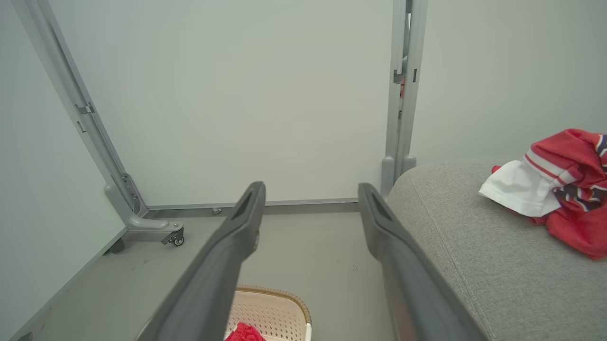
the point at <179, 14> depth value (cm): 61.8
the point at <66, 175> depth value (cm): 62.9
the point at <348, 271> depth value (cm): 66.3
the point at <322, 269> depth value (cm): 67.8
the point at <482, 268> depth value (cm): 25.9
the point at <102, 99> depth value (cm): 74.2
